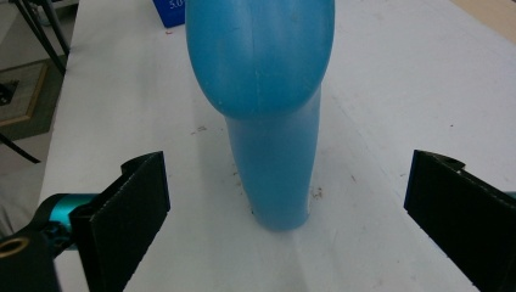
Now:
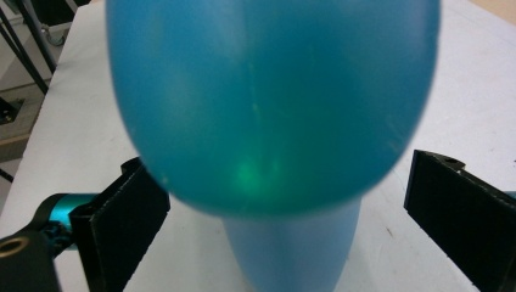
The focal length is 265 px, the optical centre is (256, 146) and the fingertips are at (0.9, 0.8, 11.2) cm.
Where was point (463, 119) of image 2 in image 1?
[417, 94]
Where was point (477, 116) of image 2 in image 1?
[428, 91]
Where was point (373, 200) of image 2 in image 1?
[340, 155]
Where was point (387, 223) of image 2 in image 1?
[352, 172]
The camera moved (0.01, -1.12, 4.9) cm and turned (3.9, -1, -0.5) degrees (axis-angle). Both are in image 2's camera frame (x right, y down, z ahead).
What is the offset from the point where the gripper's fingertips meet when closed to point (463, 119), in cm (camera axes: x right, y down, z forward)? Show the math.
Same point in image 1: (417, 94)
Lens distortion: small
Corrected for the turn = (417, 94) rotated by (-3.9, 1, 0.5) degrees = (422, 113)
Shift in x = 422 - 463 = -41 px
Pixels from centre = 422 - 256 = 166 px
Depth = (focal length * move right - pixels from centre * move ahead) / shift = (265 * 0.01 - 166 * 4.9) / (-41) = (2.65 - 813.4) / (-41) = -810.75 / (-41) = 19.8 cm
Right of the camera = (x - centre x) * depth / focal length = (463 - 256) * 19.8 / 265 = 15.5 cm
Down from the camera = (y - centre y) * depth / focal length = (119 - 146) * 19.8 / 265 = -2.0 cm
Offset = (right, down, depth) - fingertips = (15.5, -2.0, 19.8) - (0.9, 0.8, 11.2) = (14.6, -2.8, 8.6) cm
Between the fingers? no
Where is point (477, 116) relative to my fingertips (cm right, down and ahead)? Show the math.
Same point in image 1: (428, 91)
Lens distortion: small
Corrected for the turn = (428, 91) rotated by (-3.9, 1, 0.5) degrees = (433, 111)
Shift in x = 433 - 477 = -44 px
Pixels from centre = 433 - 256 = 177 px
Depth = (focal length * move right - pixels from centre * move ahead) / shift = (265 * 0.01 - 177 * 4.9) / (-44) = (2.65 - 867.3) / (-44) = -864.65 / (-44) = 19.7 cm
Right of the camera: about 16.6 cm
Down from the camera: about -2.3 cm
Offset = (right, down, depth) - fingertips = (16.6, -2.3, 19.7) - (0.9, 0.8, 11.2) = (15.7, -3.1, 8.5) cm
Between the fingers? no
